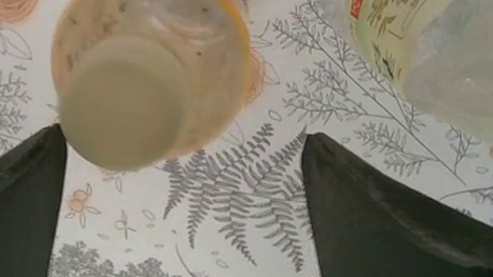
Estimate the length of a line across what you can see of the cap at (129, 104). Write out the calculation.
Actual size ≈ 3.1 cm
Endpoints: (67, 81), (183, 125)
Size in pixels = √((183 − 67)² + (125 − 81)²) = 124 px
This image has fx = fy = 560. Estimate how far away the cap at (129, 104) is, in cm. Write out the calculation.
Distance = focal length × actual size / size in pixels = 560 × 3.1 / 124 = 14.0 cm
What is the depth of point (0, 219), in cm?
9.8
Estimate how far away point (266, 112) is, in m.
0.348
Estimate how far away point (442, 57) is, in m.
0.158
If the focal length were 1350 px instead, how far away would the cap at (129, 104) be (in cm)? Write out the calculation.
Distance = focal length × actual size / size in pixels = 1350 × 3.1 / 124 = 33.8 cm
